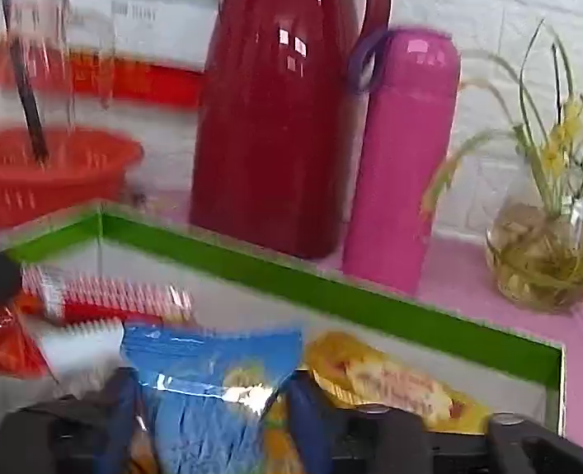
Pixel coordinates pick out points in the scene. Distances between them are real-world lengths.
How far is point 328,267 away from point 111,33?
304 mm

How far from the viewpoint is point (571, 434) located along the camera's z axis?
31.6cm

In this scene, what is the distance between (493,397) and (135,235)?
8.52 inches

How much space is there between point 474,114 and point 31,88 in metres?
0.40

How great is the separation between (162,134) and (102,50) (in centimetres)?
10.3

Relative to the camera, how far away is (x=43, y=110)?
495 millimetres

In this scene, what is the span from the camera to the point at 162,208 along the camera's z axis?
22.10 inches

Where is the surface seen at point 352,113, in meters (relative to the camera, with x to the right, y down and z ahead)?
(0.050, -0.099, 0.490)

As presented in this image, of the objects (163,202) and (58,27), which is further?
(163,202)

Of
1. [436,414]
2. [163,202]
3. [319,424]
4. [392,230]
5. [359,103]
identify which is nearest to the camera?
[319,424]

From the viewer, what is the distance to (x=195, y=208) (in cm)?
52.7

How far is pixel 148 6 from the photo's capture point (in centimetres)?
54.4

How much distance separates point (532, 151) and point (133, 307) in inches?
12.97

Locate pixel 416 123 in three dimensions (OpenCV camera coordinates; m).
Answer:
(0.085, -0.076, 0.408)

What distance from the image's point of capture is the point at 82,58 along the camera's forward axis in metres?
0.56

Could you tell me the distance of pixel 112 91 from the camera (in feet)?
1.91

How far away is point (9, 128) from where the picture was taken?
1.625ft

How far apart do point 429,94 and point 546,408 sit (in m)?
0.23

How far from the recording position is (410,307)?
29.3cm

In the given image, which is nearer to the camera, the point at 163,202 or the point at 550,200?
the point at 550,200

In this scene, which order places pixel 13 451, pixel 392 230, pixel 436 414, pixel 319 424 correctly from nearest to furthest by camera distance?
pixel 13 451, pixel 319 424, pixel 436 414, pixel 392 230

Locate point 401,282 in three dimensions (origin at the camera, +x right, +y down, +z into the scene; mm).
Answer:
(82, 33, 454)

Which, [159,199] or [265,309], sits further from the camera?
[159,199]
